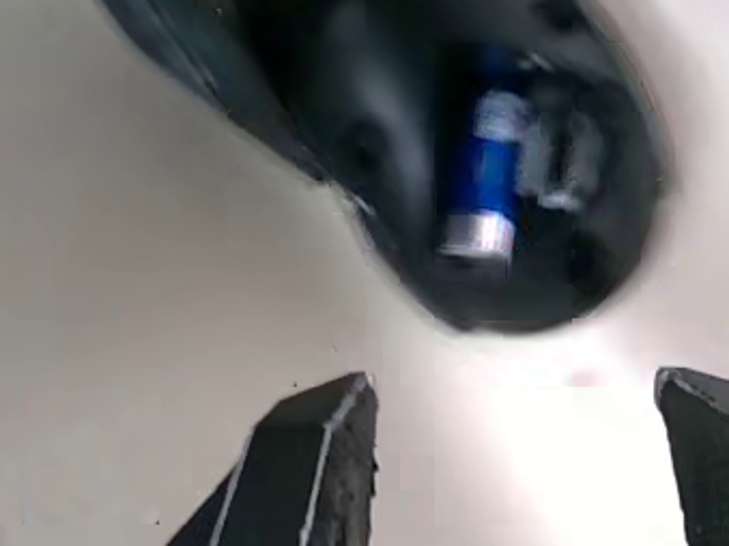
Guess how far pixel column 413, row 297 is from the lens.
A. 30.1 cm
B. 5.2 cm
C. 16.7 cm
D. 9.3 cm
C
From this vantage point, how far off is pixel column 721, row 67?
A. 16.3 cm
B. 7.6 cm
A
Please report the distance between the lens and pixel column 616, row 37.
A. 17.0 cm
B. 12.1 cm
A
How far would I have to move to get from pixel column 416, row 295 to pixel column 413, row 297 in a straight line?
1.3 cm
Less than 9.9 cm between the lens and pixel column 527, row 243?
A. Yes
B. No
B
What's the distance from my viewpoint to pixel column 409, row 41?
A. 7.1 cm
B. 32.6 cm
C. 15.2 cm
C
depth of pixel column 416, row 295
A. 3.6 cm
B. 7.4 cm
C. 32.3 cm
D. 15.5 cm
D
